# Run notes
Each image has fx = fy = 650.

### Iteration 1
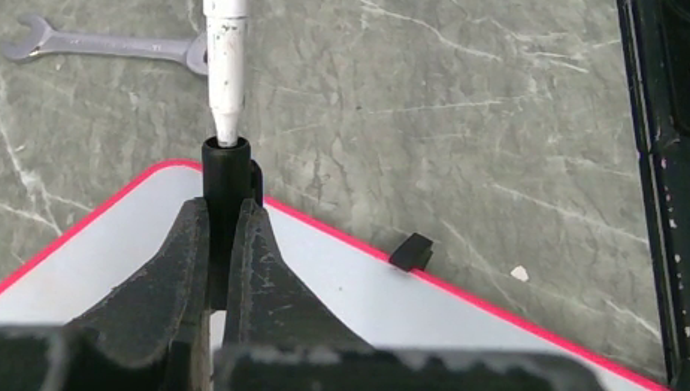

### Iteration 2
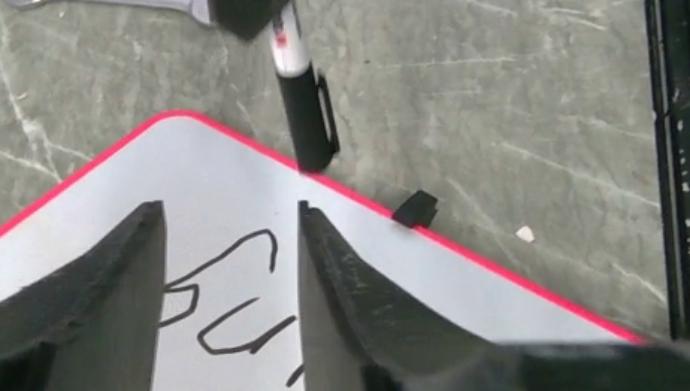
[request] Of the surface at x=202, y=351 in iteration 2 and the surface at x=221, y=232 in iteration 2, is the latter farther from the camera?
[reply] Yes.
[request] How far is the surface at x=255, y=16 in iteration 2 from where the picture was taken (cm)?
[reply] 15.5 centimetres.
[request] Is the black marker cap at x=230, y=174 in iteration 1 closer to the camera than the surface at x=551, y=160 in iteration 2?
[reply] Yes.
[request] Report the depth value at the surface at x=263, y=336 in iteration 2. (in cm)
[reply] 31.3 centimetres.
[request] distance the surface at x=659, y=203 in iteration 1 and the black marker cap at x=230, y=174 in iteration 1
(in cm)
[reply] 34.6 centimetres.
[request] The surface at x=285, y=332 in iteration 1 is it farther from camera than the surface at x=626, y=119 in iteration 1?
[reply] No.
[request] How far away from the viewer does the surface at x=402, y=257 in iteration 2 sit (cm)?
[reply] 36.1 centimetres.
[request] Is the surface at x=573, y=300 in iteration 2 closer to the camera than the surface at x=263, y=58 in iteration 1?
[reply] Yes.
